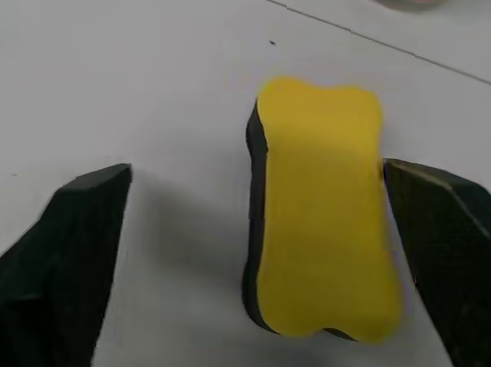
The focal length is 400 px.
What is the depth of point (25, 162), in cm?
11.9
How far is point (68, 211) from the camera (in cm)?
7.0
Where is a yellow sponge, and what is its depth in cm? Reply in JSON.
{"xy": [319, 271], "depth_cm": 9.4}
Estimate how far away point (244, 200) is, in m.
0.119
